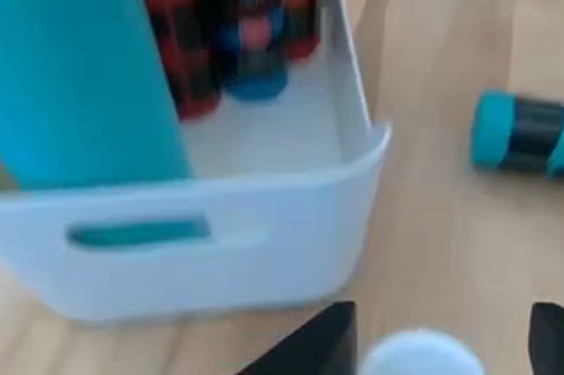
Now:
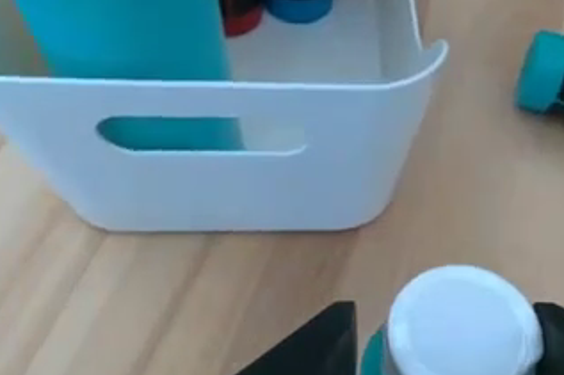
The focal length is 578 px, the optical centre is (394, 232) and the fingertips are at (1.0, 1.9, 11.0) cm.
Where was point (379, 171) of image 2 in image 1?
[340, 245]
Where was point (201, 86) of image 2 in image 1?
[162, 188]
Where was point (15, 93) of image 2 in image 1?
out of view
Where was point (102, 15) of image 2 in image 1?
[64, 134]
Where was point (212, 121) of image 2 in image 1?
[175, 217]
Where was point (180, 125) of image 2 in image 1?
[145, 222]
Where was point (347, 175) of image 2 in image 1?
[309, 252]
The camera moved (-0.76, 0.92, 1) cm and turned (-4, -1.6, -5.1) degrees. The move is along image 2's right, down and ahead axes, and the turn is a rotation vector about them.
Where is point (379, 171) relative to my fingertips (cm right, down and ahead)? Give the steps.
Same point in image 1: (340, 245)
Lens distortion: small
Corrected for the turn = (340, 245) rotated by (4, 1.6, 5.1) degrees = (357, 201)
Disparity in y = 201 − 171 = 30 px
Pixels from centre = 201 − 232 = -31 px
Depth = (focal length × move down − pixels from centre × move ahead) / disparity = (578 × 0.92 − (-31) × 1) / 30 = (531.76 − (-31)) / 30 = 562.76 / 30 = 18.8 cm
Right of the camera = (x − centre x) × depth / focal length = (379 − 394) × 18.8 / 578 = -0.5 cm
Down from the camera = (y − centre y) × depth / focal length = (171 − 232) × 18.8 / 578 = -2.0 cm
From the fingertips = (right, down, depth) − fingertips = (-0.5, -2.0, 18.8) − (1.0, 1.9, 11.0) = (-1.5, -3.9, 7.8) cm
Would the fingertips close on that exact spot? no
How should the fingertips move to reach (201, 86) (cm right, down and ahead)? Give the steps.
Same point in image 1: (162, 188)
Lens distortion: small
Corrected for the turn = (162, 188) rotated by (4, 1.6, 5.1) degrees = (185, 128)
Disparity in y = 128 − 86 = 42 px
Pixels from centre = 128 − 232 = -104 px
Depth = (focal length × move down − pixels from centre × move ahead) / disparity = (578 × 0.92 − (-104) × 1) / 42 = (531.76 − (-104)) / 42 = 635.76 / 42 = 15.1 cm
Right of the camera = (x − centre x) × depth / focal length = (201 − 394) × 15.1 / 578 = -5.0 cm
Down from the camera = (y − centre y) × depth / focal length = (86 − 232) × 15.1 / 578 = -3.8 cm
From the fingertips = (right, down, depth) − fingertips = (-5.0, -3.8, 15.1) − (1.0, 1.9, 11.0) = (-6.0, -5.7, 4.1) cm
Would the fingertips close on that exact spot? no
